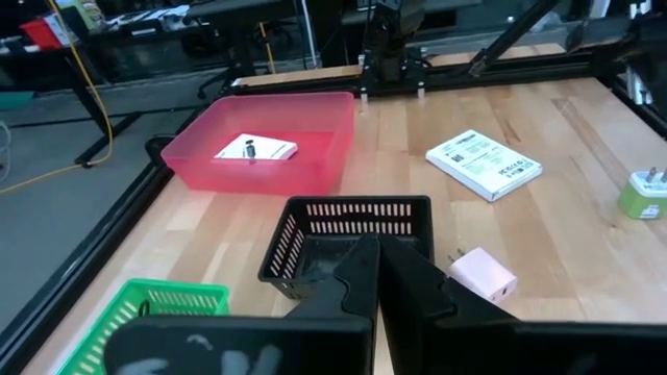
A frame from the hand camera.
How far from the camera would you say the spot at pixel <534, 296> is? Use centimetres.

30.3 centimetres

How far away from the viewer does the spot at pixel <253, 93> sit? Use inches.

29.6 inches

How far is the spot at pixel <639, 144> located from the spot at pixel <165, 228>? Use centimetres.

64.0 centimetres

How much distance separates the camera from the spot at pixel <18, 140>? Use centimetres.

299.6 centimetres

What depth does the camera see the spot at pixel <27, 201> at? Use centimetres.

218.0 centimetres

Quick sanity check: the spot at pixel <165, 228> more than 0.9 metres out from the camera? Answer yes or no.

No

